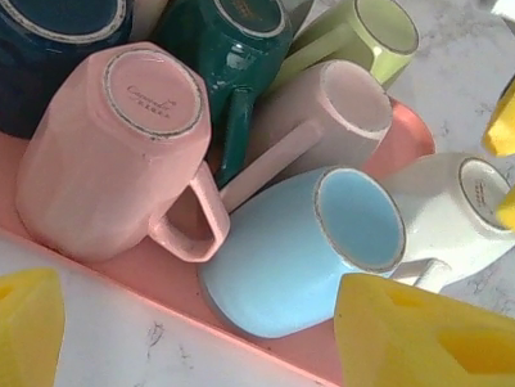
If I drag the light blue mug at (x=324, y=225) straight away from the handle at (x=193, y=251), which way does it move in the image, left or right?

right

Would the light blue mug at (x=324, y=225) have to shift right in the image to move horizontally toward the pale pink ceramic mug at (x=118, y=143)?

no

If you swept your eyes up from the bottom edge of the picture, which of the light blue mug at (x=324, y=225) or the pale pink ceramic mug at (x=118, y=143) would you come to first?

the light blue mug

